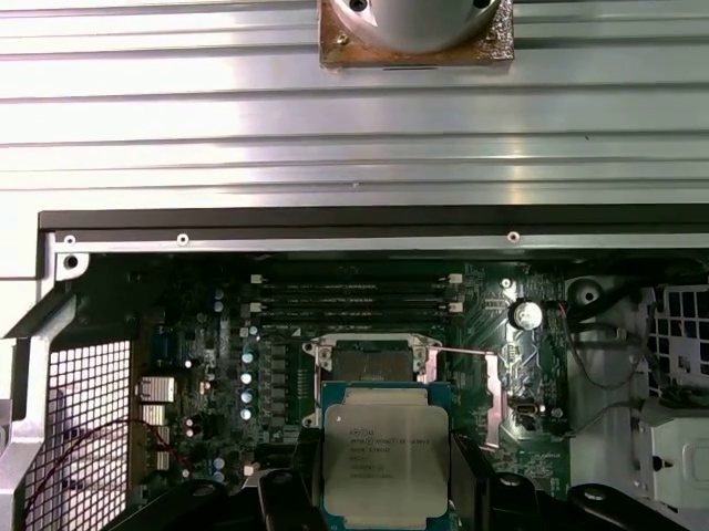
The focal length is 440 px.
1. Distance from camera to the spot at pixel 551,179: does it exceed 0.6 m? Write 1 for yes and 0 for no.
0
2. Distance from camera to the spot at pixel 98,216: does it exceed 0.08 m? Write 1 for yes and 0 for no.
1
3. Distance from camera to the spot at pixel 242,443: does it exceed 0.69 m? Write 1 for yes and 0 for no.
0
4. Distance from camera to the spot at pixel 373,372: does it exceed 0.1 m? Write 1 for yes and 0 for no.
1
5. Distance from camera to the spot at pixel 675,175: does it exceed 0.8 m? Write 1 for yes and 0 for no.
0
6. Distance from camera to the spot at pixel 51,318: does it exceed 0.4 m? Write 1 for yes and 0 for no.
0
